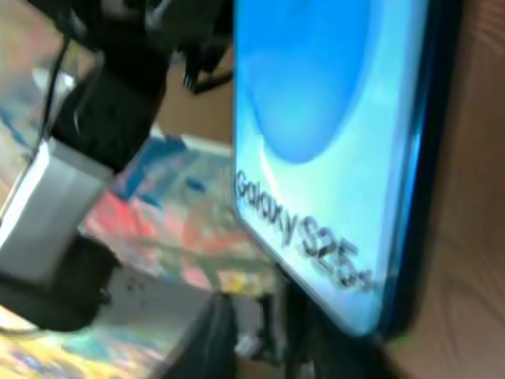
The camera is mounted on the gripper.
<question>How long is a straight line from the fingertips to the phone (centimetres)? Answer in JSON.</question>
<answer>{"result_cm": 6.8}</answer>
